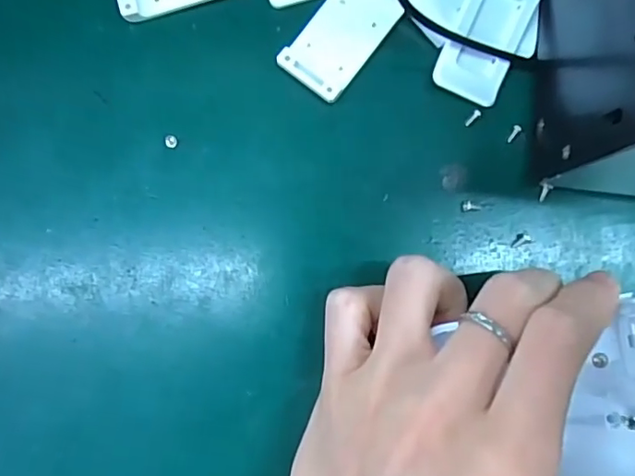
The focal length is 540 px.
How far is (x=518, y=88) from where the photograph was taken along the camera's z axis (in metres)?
0.219

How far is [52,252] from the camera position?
209mm

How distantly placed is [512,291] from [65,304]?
0.162 metres

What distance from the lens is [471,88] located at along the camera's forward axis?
217mm

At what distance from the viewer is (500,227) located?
0.718 ft

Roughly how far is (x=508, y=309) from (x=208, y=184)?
11.9 centimetres

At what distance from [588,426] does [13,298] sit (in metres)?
0.219

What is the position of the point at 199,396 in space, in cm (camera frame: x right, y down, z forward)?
(-4.5, 6.0, 20.9)

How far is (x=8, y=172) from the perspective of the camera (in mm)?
212

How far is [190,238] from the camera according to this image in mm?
213

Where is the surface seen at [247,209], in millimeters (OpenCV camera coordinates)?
(-28, -11, 214)

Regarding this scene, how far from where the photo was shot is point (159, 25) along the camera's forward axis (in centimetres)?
21.6

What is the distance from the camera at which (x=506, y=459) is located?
14.9 centimetres

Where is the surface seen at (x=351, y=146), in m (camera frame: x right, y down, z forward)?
(0.013, -0.038, 0.220)

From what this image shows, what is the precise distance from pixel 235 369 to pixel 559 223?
139mm

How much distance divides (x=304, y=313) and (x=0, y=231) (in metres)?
0.123

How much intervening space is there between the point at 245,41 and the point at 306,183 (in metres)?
0.064

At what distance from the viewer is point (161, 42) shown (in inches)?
8.50
